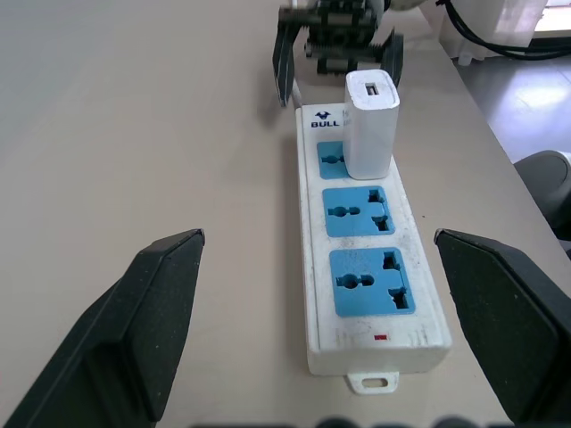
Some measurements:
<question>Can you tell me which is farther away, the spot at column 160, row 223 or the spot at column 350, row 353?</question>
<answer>The spot at column 160, row 223.</answer>
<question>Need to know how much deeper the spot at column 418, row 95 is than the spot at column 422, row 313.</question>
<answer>166 millimeters.</answer>
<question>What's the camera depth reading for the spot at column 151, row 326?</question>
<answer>67 millimeters.</answer>
